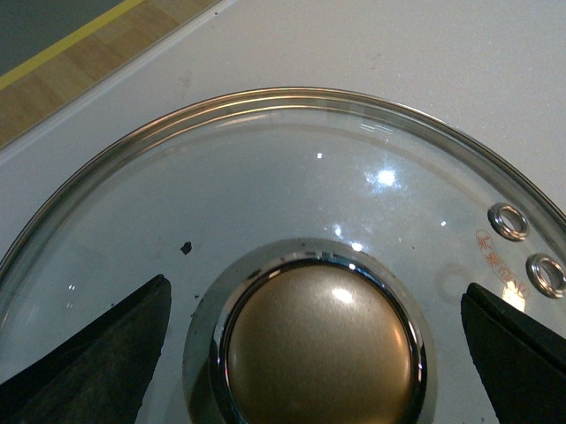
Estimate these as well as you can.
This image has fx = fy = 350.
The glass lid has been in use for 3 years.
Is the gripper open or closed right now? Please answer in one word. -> Open
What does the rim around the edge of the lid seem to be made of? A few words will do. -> Shiny silvery metal
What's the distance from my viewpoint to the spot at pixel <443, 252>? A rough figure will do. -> 147 mm
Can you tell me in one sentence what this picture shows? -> A close-up view of a round glass pot lid with a metal rim and a shiny knob, lying on a pale surface between two dark gripper fingers.
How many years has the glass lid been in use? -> The glass lid has been in use for 3 years.
